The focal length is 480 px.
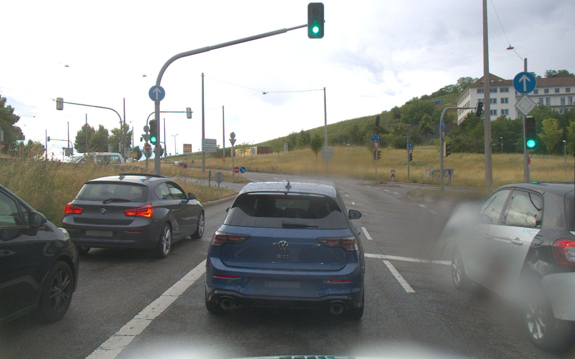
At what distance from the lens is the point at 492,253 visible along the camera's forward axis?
584cm

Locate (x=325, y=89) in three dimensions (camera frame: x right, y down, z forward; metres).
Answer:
(4.67, -11.71, 68.07)

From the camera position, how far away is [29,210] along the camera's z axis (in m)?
4.58

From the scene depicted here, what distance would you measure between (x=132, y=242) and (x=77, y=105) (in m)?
36.4

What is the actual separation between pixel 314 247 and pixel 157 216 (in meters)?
4.52

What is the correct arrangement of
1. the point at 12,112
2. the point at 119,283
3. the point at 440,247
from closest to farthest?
the point at 119,283 → the point at 440,247 → the point at 12,112

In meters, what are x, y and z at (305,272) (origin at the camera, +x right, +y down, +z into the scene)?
(0.13, 0.89, 4.70)

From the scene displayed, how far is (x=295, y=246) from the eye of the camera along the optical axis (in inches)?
186

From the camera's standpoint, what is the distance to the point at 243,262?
479cm

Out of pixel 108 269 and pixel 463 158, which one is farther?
pixel 463 158

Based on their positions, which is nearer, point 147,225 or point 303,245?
point 303,245

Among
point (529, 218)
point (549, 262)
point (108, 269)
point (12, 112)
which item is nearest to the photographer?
point (549, 262)

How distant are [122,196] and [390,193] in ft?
84.2

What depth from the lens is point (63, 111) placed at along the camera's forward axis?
40179 millimetres

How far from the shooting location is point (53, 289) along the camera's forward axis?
4.85 metres

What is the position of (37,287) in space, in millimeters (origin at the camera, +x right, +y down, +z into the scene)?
(-2418, 1009, 4586)

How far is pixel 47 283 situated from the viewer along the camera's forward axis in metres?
4.74

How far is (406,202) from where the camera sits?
83.8ft

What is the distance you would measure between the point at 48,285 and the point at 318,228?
2743mm

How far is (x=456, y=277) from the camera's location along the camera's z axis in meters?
7.32

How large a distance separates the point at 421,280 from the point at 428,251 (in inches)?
130

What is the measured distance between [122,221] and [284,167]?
71.9 metres

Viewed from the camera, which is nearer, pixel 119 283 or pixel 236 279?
pixel 236 279
